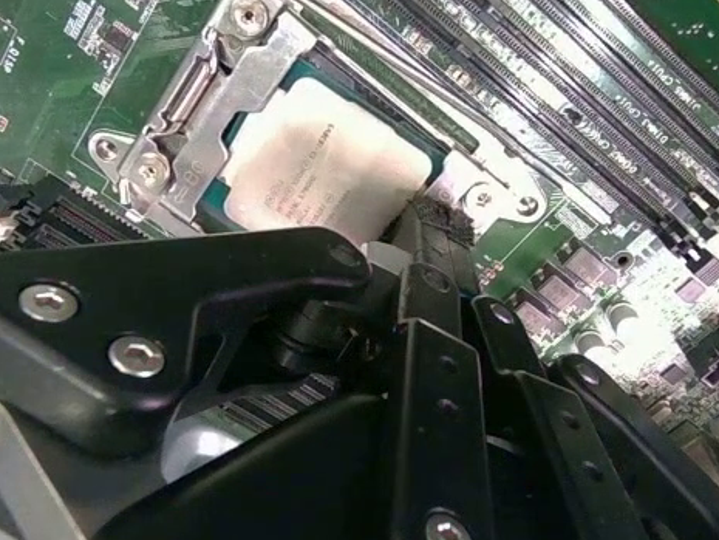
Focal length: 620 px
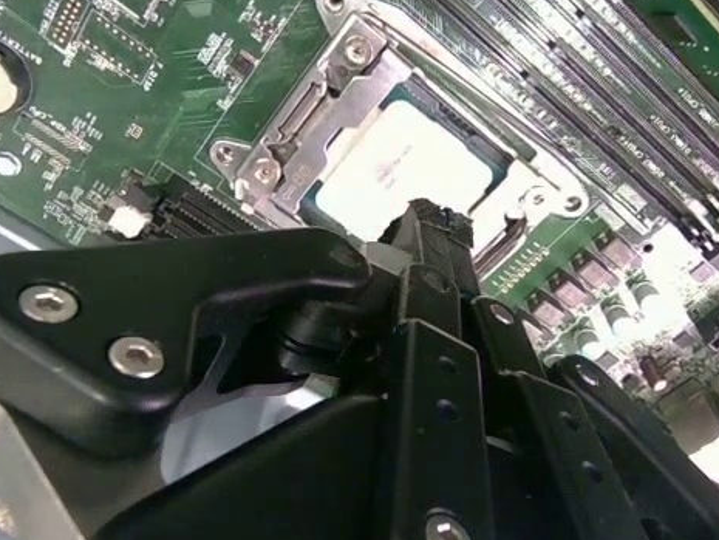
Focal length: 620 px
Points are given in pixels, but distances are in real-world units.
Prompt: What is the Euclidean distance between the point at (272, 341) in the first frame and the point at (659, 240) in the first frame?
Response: Around 11.1 centimeters

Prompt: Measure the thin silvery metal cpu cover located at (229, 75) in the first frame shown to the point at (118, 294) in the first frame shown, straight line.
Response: Around 8.0 centimeters

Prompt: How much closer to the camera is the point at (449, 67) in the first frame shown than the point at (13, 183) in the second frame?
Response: 5.7 centimeters

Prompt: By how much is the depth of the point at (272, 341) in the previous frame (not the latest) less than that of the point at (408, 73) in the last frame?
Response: 6.0 centimeters

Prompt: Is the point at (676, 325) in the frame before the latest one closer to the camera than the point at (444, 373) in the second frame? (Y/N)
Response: N

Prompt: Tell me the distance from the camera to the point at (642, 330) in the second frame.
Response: Around 21.6 centimeters

